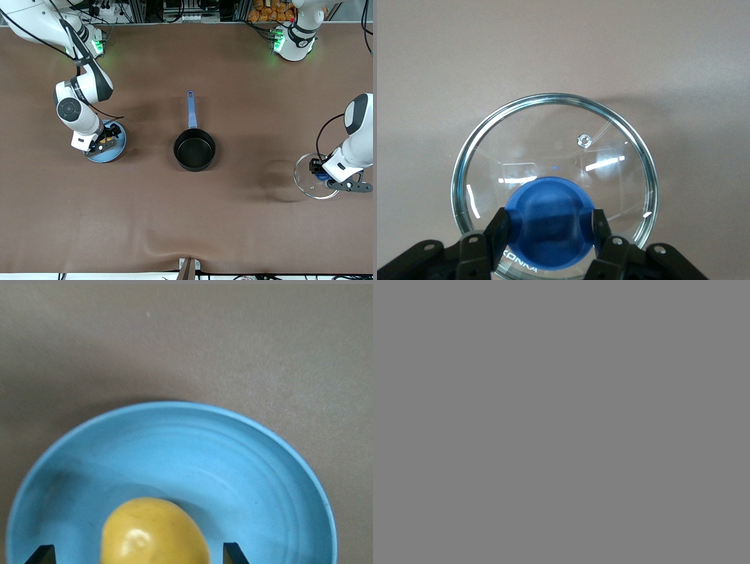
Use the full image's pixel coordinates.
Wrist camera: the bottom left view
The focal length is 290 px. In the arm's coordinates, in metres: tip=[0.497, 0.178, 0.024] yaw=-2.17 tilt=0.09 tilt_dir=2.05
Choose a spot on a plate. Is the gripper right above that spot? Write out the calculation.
Plate: at (240, 477)
Where the gripper would land: (140, 560)
Gap right in the picture ~ 0.060 m
Gap up in the picture ~ 0.042 m
Picture right, in the arm's axes = (cos(yaw), sin(yaw)) = (cos(-2.17), sin(-2.17)) = (-0.564, -0.826)
Picture up, in the arm's axes = (-sin(yaw), cos(yaw)) = (0.826, -0.564)
Move = gap right * picture right + gap up * picture up = 0.060 * (-0.564, -0.826) + 0.042 * (0.826, -0.564) = (0.001, -0.073) m
New position = tip + move = (0.497, 0.178) + (0.001, -0.073) = (0.498, 0.105) m
Length of the move = sqrt(0.001**2 + (-0.073)**2) = 0.073 m
Lined up (within 0.02 m)? 0.073 >= 0.02, so no
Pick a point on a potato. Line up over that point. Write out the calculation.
Potato: at (151, 561)
Where the gripper would land: (140, 560)
Gap right in the picture ~ 0.007 m
Gap up in the picture ~ 0.012 m
Picture right, in the arm's axes = (cos(yaw), sin(yaw)) = (cos(-2.17), sin(-2.17)) = (-0.564, -0.826)
Picture up, in the arm's axes = (-sin(yaw), cos(yaw)) = (0.826, -0.564)
Move = gap right * picture right + gap up * picture up = 0.007 * (-0.564, -0.826) + 0.012 * (0.826, -0.564) = (0.006, -0.013) m
New position = tip + move = (0.497, 0.178) + (0.006, -0.013) = (0.503, 0.165) m
Length of the move = sqrt(0.006**2 + (-0.013)**2) = 0.014 m
Lined up to begin with (within 0.02 m)? 0.014 < 0.02, so yes
